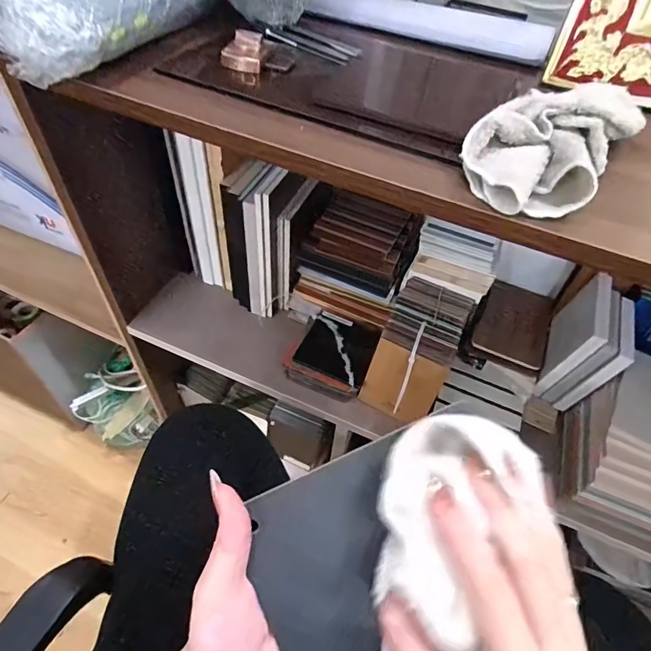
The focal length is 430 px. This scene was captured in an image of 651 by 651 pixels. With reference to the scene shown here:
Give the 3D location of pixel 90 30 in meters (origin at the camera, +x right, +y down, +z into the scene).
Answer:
(-0.180, -0.226, 0.332)

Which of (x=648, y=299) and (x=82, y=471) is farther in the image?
(x=82, y=471)

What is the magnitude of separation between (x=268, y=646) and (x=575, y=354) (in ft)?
1.559

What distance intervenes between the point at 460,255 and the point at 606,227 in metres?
0.236

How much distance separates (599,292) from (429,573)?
1.610 feet

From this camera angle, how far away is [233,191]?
1.785 feet

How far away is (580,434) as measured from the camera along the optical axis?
0.551 metres

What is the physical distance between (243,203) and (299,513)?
1.311ft

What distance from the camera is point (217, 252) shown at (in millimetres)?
673

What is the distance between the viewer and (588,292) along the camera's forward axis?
57.3 centimetres

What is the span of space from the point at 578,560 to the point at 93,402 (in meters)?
0.955

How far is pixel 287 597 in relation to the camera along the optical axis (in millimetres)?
239

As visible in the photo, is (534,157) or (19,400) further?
(19,400)

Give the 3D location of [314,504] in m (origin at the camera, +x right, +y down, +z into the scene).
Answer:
(-0.006, 0.100, 0.243)

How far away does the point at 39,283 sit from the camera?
0.953m

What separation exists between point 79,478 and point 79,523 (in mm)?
100

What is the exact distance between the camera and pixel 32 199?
2.659 ft

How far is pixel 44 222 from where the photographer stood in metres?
0.838

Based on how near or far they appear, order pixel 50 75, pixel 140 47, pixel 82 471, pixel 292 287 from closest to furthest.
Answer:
pixel 50 75 → pixel 140 47 → pixel 292 287 → pixel 82 471

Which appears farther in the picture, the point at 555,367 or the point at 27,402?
the point at 27,402

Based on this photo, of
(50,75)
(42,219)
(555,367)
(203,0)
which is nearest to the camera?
(50,75)

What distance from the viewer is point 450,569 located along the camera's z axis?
201 millimetres

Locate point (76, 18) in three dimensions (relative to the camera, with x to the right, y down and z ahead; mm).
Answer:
(-186, -230, 324)
